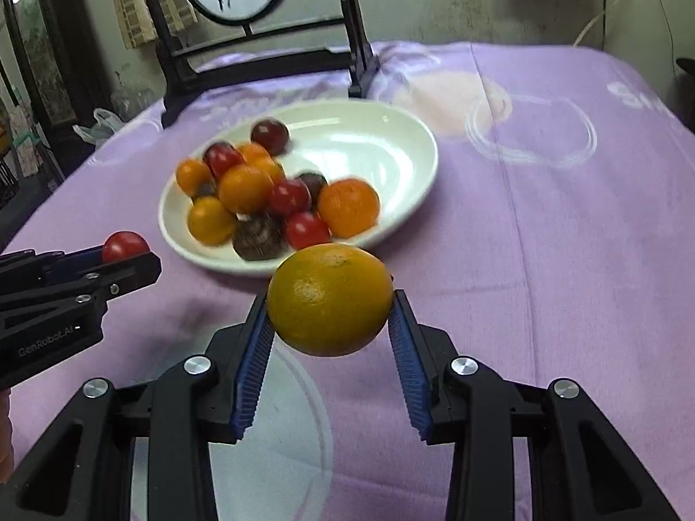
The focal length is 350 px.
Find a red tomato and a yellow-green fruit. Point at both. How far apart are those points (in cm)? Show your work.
Red tomato: pixel (306, 229), depth ~ 23.7 cm
Yellow-green fruit: pixel (331, 294), depth ~ 9.9 cm
Gap across the image ~ 2.0 cm
Depth gap = 23.7 - 9.9 = 13.8 cm
Total distance = sqrt(gap across the image**2 + depth gap**2) = sqrt(2.0**2 + 13.8**2) = 13.9 cm
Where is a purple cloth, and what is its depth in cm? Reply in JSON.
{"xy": [579, 240], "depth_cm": 20.9}
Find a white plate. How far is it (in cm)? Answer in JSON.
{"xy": [366, 139], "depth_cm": 35.5}
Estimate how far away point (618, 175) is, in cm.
23.9
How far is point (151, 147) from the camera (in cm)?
47.8
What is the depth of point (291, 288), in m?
0.102
